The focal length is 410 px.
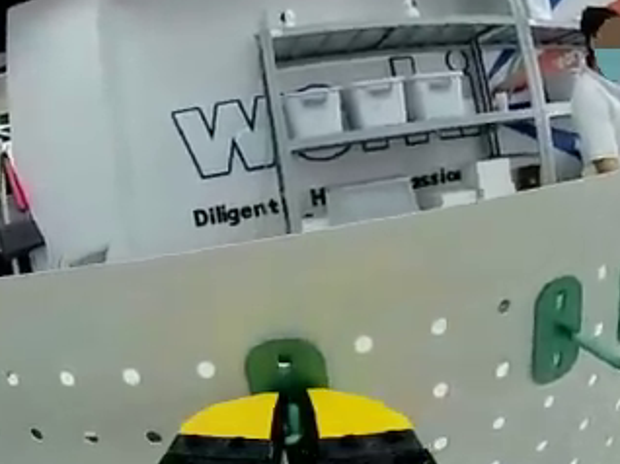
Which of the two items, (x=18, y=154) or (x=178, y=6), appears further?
(x=178, y=6)

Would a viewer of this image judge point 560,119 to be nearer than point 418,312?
No

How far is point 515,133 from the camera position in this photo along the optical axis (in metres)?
2.63

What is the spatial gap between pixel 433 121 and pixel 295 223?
2.864 ft

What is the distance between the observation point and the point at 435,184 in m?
2.62

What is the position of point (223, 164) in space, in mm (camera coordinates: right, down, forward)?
(-530, -409, 2462)

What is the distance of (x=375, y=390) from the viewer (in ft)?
0.43

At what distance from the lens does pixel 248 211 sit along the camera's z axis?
252.5 centimetres

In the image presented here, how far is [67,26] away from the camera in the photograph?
1966mm

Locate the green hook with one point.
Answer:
(287, 367)

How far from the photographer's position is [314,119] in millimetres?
1954

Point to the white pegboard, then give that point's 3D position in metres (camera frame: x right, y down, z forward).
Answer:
(41, 365), at (-0.093, 0.049, 0.117)

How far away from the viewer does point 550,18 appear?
2136 millimetres

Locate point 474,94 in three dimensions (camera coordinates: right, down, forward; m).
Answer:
(1.166, -0.936, 2.609)

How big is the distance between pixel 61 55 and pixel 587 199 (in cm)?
266.4

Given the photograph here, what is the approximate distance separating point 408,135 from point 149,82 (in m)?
1.69

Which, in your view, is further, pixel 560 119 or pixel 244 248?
pixel 560 119

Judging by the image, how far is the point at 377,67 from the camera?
2.50 meters

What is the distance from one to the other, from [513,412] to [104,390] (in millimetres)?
154
